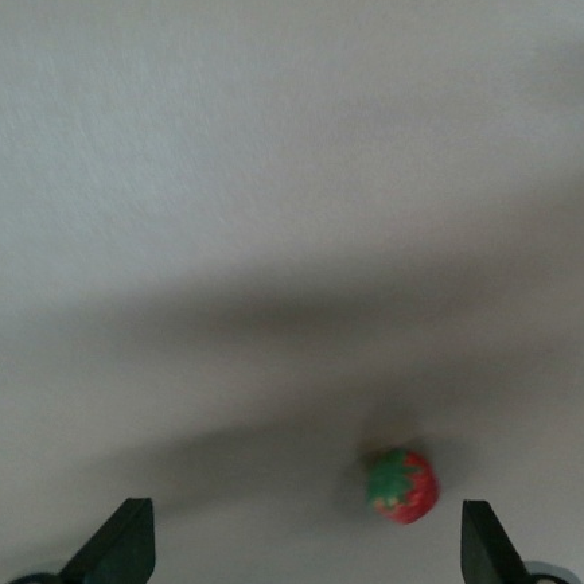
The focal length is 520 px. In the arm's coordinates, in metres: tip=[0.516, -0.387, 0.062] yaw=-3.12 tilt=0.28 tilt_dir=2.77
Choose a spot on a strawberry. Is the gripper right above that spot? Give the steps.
Strawberry: pixel (401, 482)
Going straight down, the gripper lands at: (278, 429)
Error right in the picture: about 0.048 m
Error up in the picture: about -0.020 m
Picture right, in the arm's axes = (cos(yaw), sin(yaw)) = (cos(-3.12), sin(-3.12)) = (-1.000, -0.022)
Picture up, in the arm's axes = (-sin(yaw), cos(yaw)) = (0.022, -1.000)
Move = error right * picture right + error up * picture up = 0.048 * (-1.000, -0.022) + (-0.020) * (0.022, -1.000) = (-0.048, 0.019) m
Goal = tip + move = (0.516, -0.387) + (-0.048, 0.019) = (0.468, -0.368) m
Length of the move = sqrt((-0.048)^2 + 0.019^2) = 0.052 m
Lined up (within 0.02 m)? 0.052 >= 0.02, so no
